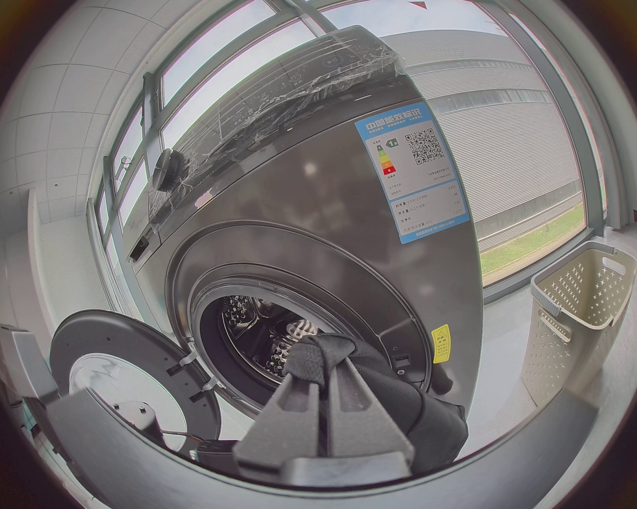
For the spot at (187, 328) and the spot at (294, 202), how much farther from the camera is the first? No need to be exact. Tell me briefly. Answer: Around 0.12 metres, I think.
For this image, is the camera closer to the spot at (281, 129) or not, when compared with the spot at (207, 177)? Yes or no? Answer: yes
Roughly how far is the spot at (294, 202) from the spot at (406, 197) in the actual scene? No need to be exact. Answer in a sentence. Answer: I get 0.10 metres.
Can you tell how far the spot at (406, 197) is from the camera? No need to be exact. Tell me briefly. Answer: Roughly 0.13 metres from the viewpoint.
